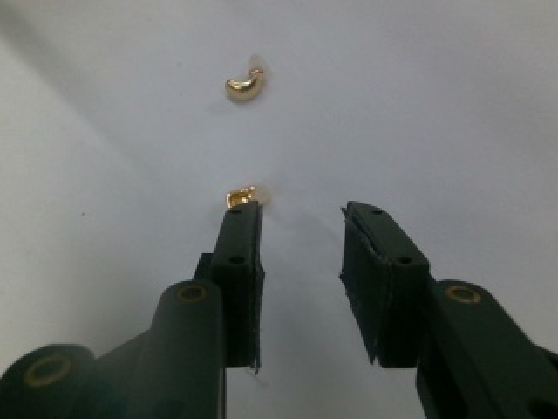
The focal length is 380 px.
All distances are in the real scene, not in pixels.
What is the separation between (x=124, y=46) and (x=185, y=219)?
71 mm

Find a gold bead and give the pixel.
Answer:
(246, 194)

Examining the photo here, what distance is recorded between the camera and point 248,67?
0.467 feet

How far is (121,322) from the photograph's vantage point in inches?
5.56

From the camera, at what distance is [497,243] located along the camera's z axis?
5.35 inches

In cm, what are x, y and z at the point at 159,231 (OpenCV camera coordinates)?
(-4.5, 0.8, 14.2)

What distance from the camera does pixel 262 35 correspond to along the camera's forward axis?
0.467ft

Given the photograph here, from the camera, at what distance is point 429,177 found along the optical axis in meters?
0.138

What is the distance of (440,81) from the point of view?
13.9 centimetres

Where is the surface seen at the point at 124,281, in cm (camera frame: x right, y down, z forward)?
(-5.8, 2.7, 14.2)

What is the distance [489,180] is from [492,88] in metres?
0.034

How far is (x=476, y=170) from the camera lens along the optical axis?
0.137 meters

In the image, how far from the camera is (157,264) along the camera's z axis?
14.1 centimetres

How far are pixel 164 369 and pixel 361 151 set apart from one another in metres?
0.108

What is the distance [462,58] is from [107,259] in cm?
15.2
